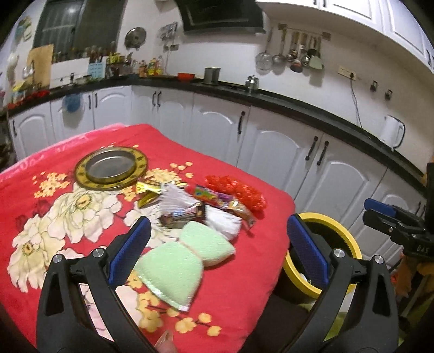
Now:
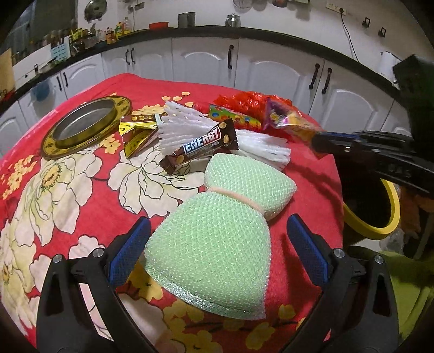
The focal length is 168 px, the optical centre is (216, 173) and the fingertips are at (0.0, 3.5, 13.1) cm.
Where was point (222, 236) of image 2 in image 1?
[177, 265]
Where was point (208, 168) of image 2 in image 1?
[183, 229]
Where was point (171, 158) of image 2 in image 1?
[164, 218]
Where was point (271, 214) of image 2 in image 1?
[209, 262]
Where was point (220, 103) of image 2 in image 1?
[208, 181]
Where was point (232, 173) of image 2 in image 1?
[194, 235]
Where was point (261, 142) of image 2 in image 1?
[221, 219]
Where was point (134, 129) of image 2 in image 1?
[146, 191]
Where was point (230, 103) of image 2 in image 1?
[214, 183]
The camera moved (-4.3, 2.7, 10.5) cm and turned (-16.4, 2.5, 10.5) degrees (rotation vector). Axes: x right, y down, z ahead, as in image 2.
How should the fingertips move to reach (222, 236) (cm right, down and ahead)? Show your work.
In image 1: (177, 265)
Lens distortion: too large to triangulate
Depth ≈ 9.2 cm
Right of the camera ≈ 0.3 cm
Down from the camera ≈ 3.7 cm
Offset = (right, down, depth) - fingertips = (0.3, 3.7, 9.2) - (0.0, 3.5, 13.1) = (0.3, 0.2, -3.9) cm
Would closing now pinch that exact spot? maybe
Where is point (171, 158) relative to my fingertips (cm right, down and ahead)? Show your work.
In image 1: (164, 218)
Lens distortion: too large to triangulate
Depth ≈ 15.3 cm
Right of the camera ≈ -4.3 cm
Down from the camera ≈ -1.3 cm
Offset = (right, down, depth) - fingertips = (-4.3, -1.3, 15.3) - (0.0, 3.5, 13.1) = (-4.3, -4.8, 2.2) cm
Would closing now pinch that exact spot? no
